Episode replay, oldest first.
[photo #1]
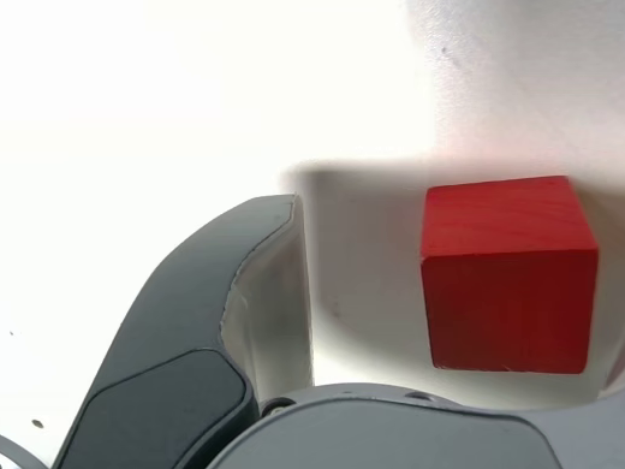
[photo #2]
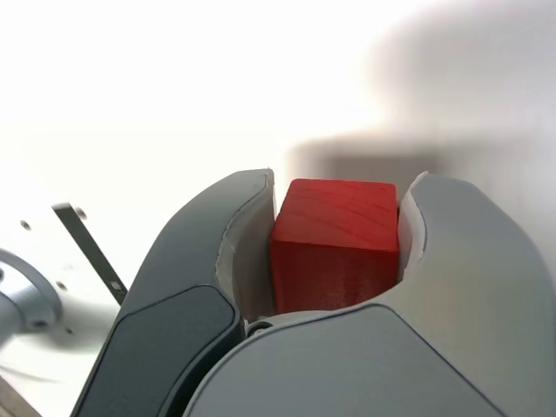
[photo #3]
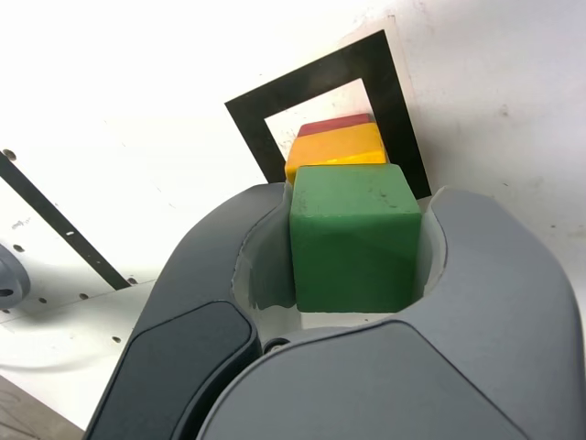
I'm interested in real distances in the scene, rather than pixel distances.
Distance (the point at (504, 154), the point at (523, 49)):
5.8cm
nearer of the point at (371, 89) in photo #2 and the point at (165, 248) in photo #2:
The point at (165, 248) in photo #2
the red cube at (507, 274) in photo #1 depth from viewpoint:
11.4cm
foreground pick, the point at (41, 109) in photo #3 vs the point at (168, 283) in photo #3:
The point at (168, 283) in photo #3
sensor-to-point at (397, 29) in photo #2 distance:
15.7cm
